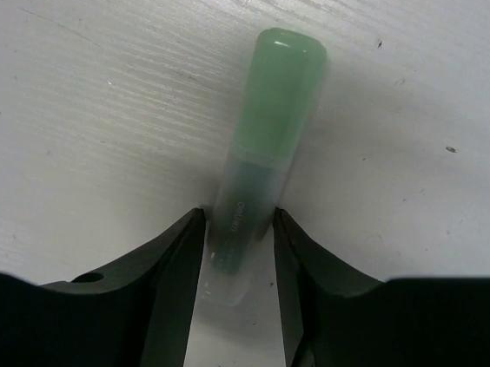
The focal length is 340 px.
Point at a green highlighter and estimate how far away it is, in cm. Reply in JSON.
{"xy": [286, 70], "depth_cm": 12.0}
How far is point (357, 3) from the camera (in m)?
0.116
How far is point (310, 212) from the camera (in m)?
0.148
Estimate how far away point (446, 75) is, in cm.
12.3
